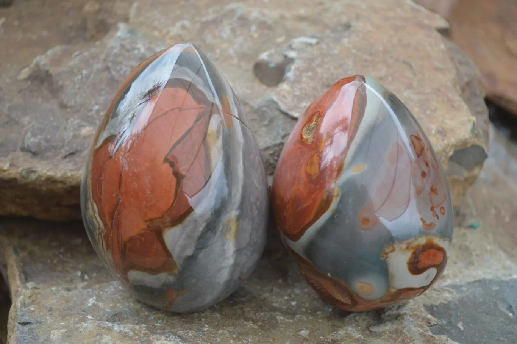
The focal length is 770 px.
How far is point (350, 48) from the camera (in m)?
0.42
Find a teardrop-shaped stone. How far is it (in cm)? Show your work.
Location: (176, 184)
Edges: (170, 47), (182, 310)
Span in the image = √((182 − 170)² + (310 − 47)²) = 263 px
Physical span ≈ 10.2 cm
Distance from the camera = focal length × physical span / span in the image = 770 × 10.2 / 263 = 29.9 cm
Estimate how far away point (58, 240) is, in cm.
39.0
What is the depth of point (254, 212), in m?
0.31
